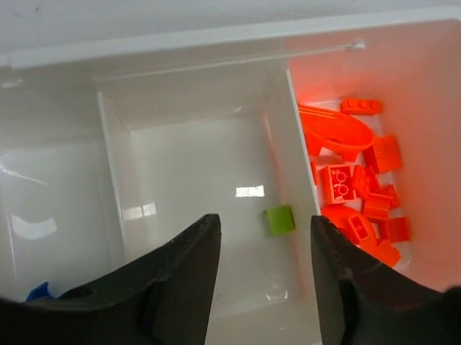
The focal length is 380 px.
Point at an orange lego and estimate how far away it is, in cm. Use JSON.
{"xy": [382, 156], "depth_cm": 24.2}
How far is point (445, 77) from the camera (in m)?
0.20
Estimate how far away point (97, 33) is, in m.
0.24
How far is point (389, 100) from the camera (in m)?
0.24
